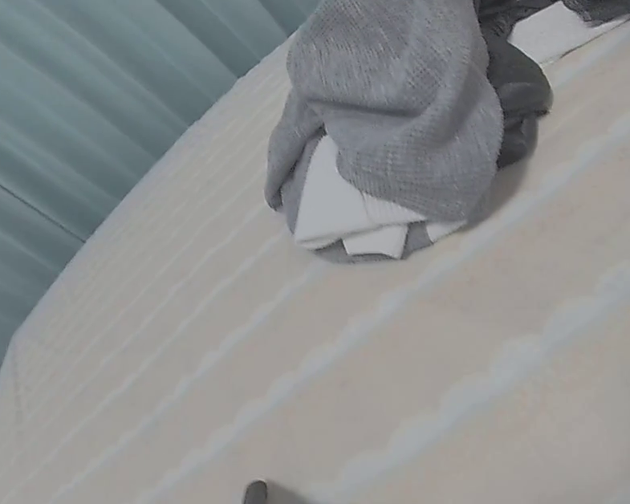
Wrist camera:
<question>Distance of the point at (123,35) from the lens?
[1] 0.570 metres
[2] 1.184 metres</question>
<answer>2</answer>
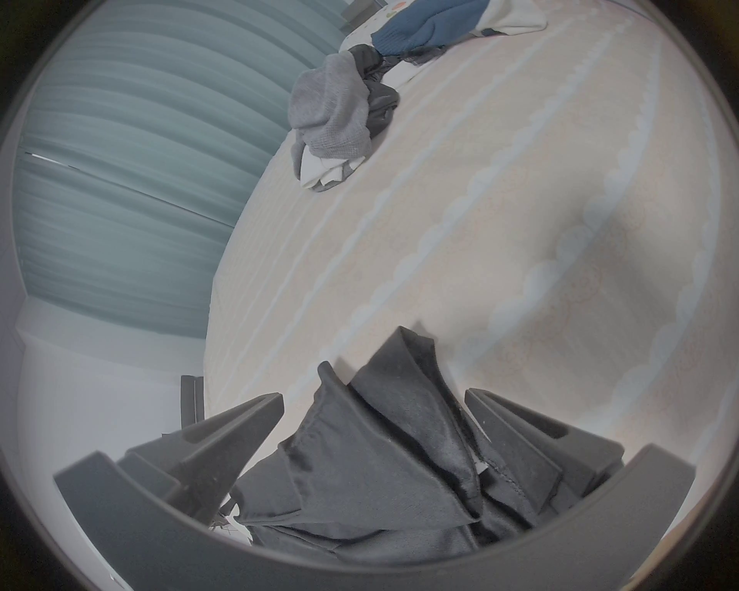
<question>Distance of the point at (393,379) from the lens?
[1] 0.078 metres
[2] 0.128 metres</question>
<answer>2</answer>
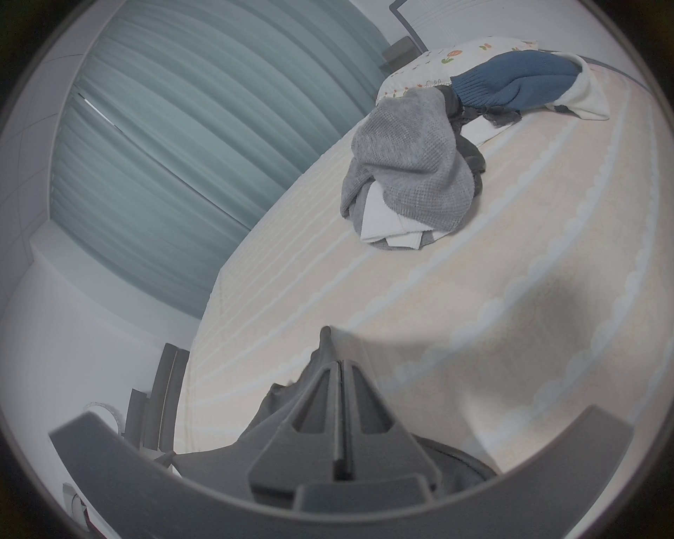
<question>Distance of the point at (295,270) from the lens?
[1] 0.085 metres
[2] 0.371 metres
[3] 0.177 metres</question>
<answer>2</answer>
